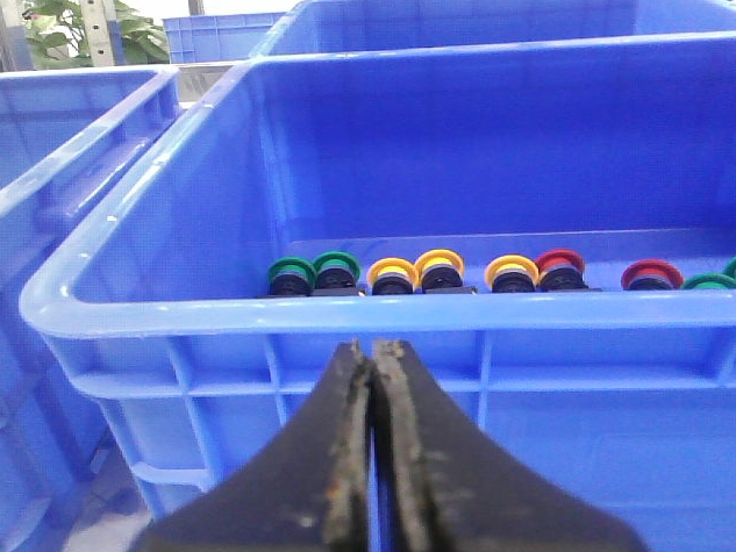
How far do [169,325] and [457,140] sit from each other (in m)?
0.334

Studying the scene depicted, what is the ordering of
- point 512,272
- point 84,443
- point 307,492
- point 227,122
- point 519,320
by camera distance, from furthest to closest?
1. point 512,272
2. point 227,122
3. point 84,443
4. point 519,320
5. point 307,492

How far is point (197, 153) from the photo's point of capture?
1.012ft

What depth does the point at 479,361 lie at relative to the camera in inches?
7.06

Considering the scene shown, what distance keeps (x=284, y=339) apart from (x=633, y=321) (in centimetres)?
10.0

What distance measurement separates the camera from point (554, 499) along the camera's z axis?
66 millimetres

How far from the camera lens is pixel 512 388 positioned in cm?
18.1

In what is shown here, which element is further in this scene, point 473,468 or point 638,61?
point 638,61

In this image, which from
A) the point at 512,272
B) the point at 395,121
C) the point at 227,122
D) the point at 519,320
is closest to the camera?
the point at 519,320

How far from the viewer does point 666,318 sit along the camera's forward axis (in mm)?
159

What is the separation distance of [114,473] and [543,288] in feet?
0.955

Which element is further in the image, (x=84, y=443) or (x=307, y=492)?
(x=84, y=443)

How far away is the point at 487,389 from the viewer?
183 mm

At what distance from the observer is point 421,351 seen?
0.179m

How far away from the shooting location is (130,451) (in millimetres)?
211

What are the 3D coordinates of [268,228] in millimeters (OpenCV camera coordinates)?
(-79, -38, 448)

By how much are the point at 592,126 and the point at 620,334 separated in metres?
0.318

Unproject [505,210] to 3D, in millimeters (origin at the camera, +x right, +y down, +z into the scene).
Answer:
(117, -56, 485)

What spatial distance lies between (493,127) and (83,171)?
0.959 feet

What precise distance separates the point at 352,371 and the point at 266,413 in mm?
98

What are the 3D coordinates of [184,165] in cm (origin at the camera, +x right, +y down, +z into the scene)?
(-9.4, -5.7, 29.2)

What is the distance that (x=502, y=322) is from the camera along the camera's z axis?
16.3cm

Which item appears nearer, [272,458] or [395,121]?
[272,458]
